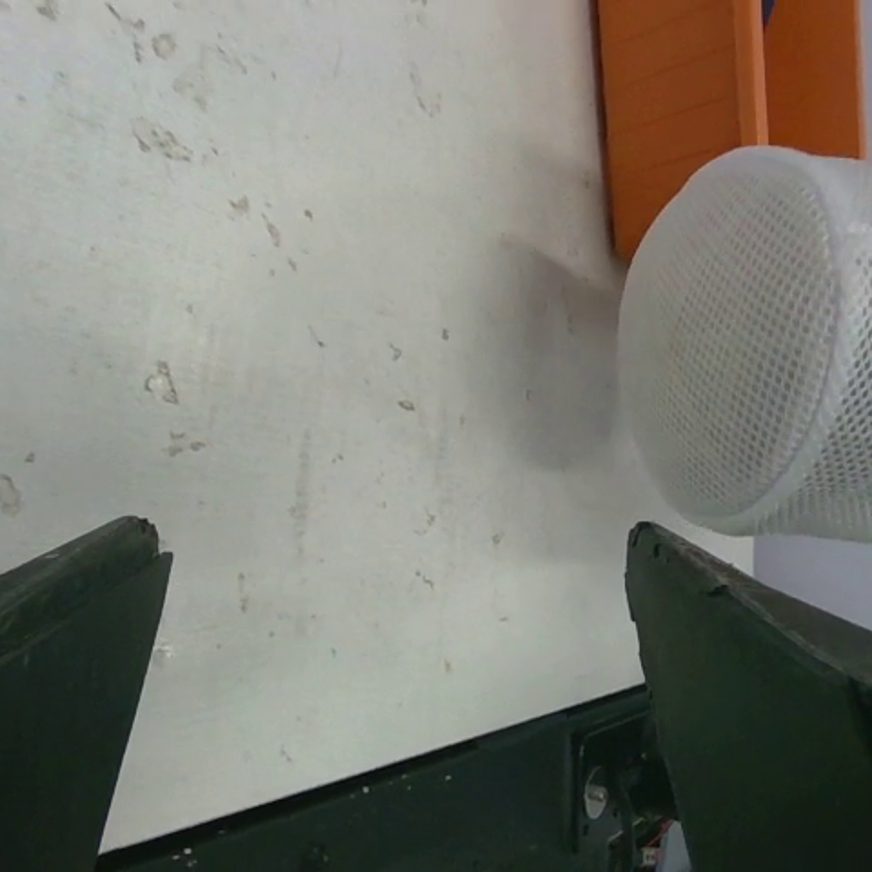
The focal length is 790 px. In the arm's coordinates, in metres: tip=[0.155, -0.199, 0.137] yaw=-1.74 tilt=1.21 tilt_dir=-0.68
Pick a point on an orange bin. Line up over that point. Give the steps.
Orange bin: pixel (723, 82)
Where the gripper would land: (54, 518)
Error right in the image: about 0.311 m
Error up in the image: about 0.235 m
Image right, in the arm's axes = (cos(yaw), sin(yaw)) = (cos(-1.74), sin(-1.74)) = (-0.168, -0.986)
Image up, in the arm's axes = (-sin(yaw), cos(yaw)) = (0.986, -0.168)
Move = error right * image right + error up * image up = 0.311 * (-0.168, -0.986) + 0.235 * (0.986, -0.168) = (0.179, -0.346) m
Target = tip + move = (0.155, -0.199) + (0.179, -0.346) = (0.334, -0.545) m
Length of the move = sqrt(0.179^2 + (-0.346)^2) = 0.390 m
Lined up before the move (within 0.02 m)? 0.390 >= 0.02, so no
